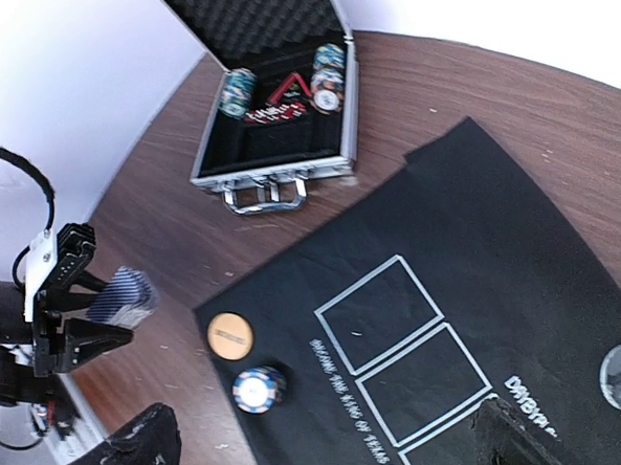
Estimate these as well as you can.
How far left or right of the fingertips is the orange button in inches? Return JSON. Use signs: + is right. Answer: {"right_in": -3.7}
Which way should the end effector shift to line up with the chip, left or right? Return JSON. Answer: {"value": "left"}
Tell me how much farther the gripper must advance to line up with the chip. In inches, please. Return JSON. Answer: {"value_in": 6.4}
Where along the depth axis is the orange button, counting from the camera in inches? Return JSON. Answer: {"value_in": 13.8}
